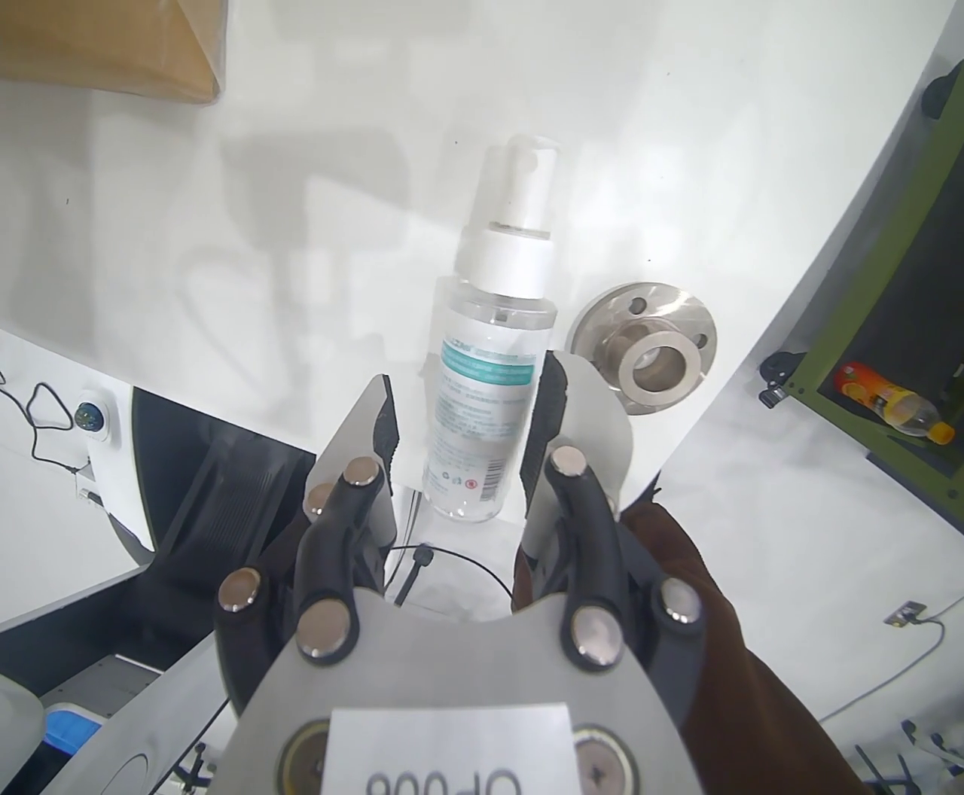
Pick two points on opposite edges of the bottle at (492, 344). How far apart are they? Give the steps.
Actual size ≈ 13.5 cm
Opposite edges: (448, 516), (545, 139)
Size in pixels = √((545 - 448)² + (516 - 139)²) = 389 px
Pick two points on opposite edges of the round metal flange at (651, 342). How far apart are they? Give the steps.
Actual size ≈ 4.9 cm
Opposite edges: (606, 294), (694, 389)
Size in pixels = √((694 - 606)² + (389 - 294)²) = 129 px
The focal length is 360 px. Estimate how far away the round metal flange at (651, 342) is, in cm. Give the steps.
Depth = focal length × actual size / size in pixels = 360 × 4.9 / 129 = 13.7 cm
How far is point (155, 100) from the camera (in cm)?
13.2
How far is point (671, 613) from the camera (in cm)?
6.2
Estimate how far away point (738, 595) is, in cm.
105.5
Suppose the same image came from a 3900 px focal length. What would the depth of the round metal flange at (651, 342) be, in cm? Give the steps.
Depth = focal length × actual size / size in pixels = 3900 × 4.9 / 129 = 148.1 cm
